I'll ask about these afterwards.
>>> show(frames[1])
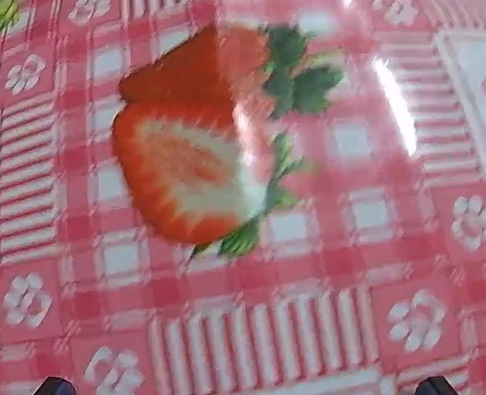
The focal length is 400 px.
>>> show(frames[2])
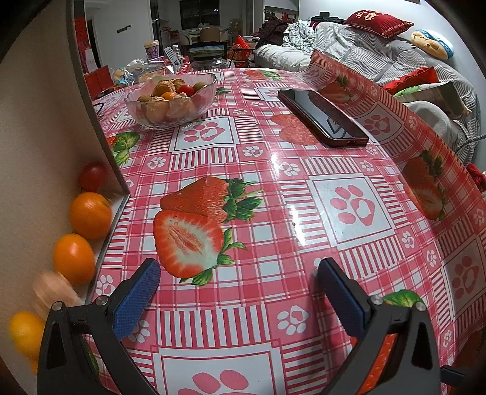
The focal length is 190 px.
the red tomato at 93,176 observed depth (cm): 11.6
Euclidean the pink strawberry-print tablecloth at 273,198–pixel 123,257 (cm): 12.2
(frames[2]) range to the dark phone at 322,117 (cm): 21.0
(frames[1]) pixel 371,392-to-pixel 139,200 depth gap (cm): 2.1
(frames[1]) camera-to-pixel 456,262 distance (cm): 11.5
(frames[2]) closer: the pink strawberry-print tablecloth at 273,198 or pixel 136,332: pixel 136,332
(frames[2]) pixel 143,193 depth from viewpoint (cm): 14.8
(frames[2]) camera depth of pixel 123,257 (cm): 11.3
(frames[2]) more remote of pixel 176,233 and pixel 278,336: pixel 176,233
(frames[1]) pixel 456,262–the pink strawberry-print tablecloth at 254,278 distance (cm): 6.5
